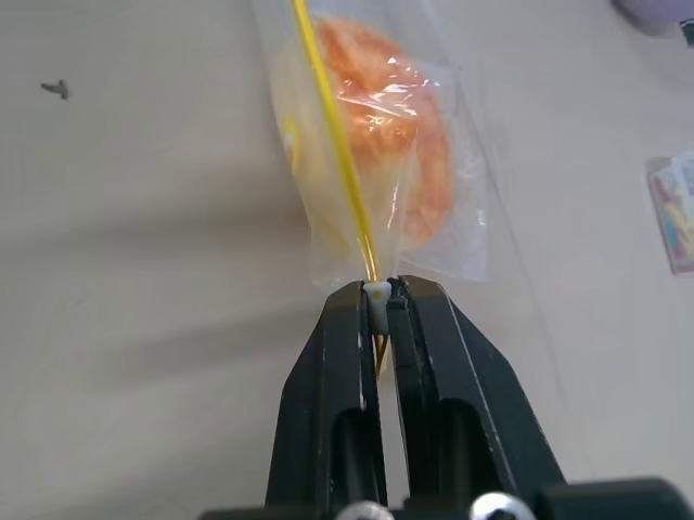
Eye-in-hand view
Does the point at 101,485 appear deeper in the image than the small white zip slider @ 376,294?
Yes.

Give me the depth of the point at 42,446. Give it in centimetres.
About 12.0 cm.

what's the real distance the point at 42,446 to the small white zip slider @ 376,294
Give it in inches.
About 4.2 in.

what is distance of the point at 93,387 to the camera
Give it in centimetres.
About 13.0 cm.

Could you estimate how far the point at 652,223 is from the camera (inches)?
About 13.4 in.

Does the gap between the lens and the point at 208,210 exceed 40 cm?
No.

